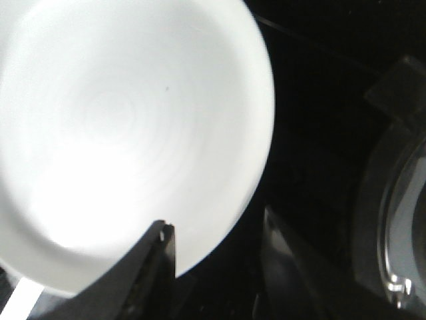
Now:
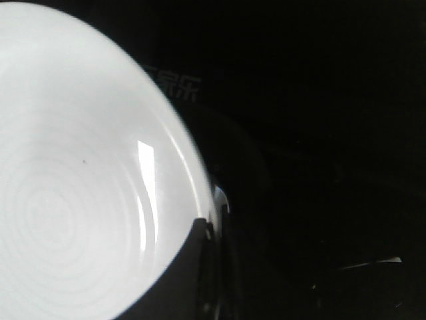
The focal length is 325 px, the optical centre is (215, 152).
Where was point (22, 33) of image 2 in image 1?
out of view
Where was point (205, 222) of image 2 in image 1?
on the gripper
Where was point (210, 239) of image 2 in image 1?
on the gripper
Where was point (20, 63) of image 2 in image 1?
out of view
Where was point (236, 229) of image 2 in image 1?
on the gripper
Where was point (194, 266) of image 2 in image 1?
on the gripper
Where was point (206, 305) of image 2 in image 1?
on the gripper
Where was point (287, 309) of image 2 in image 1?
on the gripper
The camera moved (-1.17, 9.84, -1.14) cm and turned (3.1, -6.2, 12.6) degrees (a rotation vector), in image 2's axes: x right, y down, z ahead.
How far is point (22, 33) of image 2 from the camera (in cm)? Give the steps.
Same point in image 1: out of view, so can't triangulate
Estimated depth ≈ 13.1 cm
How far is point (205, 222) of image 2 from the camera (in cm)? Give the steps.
Same point in image 1: it moves with the camera, so can't triangulate
Estimated depth ≈ 10.1 cm
